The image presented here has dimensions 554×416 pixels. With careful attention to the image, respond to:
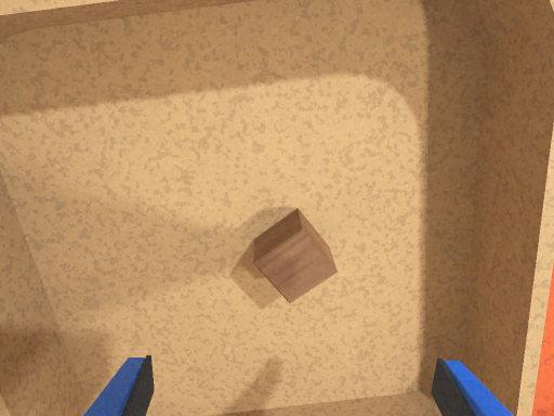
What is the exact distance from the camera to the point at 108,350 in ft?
0.780

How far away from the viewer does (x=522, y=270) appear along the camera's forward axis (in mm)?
175

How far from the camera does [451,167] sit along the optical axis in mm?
204

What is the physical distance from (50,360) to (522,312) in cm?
23.2

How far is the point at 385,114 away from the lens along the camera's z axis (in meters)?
0.194

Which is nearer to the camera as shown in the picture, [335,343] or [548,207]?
[548,207]

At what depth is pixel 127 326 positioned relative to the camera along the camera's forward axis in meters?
0.232

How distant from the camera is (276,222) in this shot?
0.212 meters

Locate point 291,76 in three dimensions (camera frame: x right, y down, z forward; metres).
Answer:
(0.007, -0.059, 0.186)

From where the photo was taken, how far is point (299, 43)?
0.182 meters

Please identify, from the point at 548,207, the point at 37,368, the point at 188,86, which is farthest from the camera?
the point at 37,368

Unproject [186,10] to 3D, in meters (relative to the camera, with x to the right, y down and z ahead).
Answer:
(-0.038, -0.084, 0.175)

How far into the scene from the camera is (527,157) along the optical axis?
162mm

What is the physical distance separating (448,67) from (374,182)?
0.061 meters

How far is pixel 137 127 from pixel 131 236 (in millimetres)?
57

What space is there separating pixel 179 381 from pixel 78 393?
0.058m

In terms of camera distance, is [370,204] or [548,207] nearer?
[548,207]
